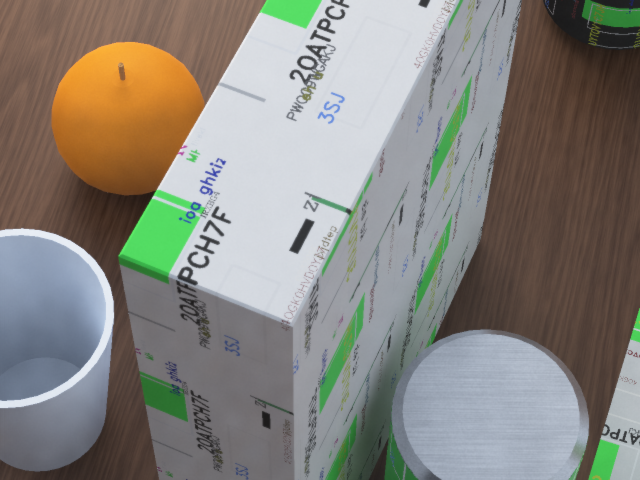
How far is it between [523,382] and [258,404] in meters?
0.16

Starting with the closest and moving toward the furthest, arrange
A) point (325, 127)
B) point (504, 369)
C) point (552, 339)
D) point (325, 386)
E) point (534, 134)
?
point (325, 127), point (325, 386), point (504, 369), point (552, 339), point (534, 134)

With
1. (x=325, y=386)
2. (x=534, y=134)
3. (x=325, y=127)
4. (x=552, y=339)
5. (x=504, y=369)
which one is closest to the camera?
(x=325, y=127)

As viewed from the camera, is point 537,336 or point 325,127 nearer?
point 325,127

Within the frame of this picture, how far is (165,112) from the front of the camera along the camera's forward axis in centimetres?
79.0

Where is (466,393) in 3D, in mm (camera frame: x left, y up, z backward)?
(-55, -58, -666)

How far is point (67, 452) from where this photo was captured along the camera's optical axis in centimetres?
75.3

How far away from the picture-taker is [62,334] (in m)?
0.77

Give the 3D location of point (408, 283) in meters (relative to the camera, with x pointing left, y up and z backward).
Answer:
(-0.033, -0.016, -0.663)

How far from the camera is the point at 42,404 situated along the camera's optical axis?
2.251ft

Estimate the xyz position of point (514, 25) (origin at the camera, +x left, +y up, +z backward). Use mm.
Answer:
(-74, 81, -675)

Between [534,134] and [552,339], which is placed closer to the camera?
[552,339]

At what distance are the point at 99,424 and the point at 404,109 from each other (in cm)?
29.0

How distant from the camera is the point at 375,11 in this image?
0.54 meters

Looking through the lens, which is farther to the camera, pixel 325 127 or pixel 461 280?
pixel 461 280

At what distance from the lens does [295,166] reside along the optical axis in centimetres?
51.5

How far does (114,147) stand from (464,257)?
16.3 centimetres

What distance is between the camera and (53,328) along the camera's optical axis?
2.529ft

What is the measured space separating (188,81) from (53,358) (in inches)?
5.46

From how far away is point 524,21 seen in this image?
88.9 centimetres

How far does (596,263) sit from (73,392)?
0.859 ft

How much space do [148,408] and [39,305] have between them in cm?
18.3

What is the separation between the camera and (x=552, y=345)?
0.80 metres
